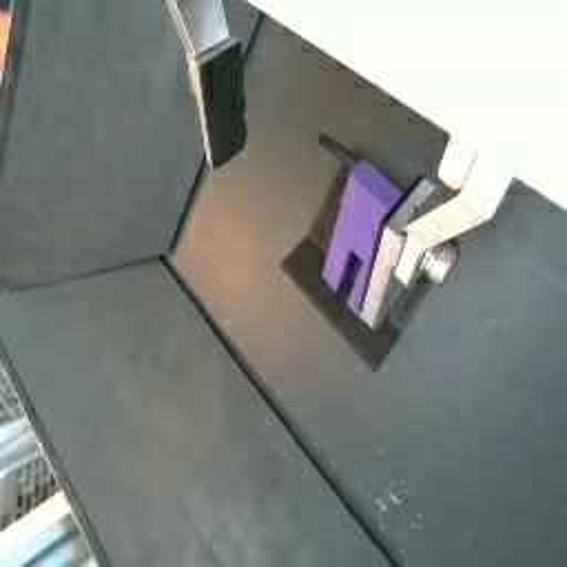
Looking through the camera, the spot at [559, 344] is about 10.7 inches away.
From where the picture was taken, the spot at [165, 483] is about 14.6 inches away.
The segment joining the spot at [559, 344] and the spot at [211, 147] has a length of 11.5 inches.
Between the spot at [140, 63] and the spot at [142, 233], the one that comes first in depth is the spot at [140, 63].
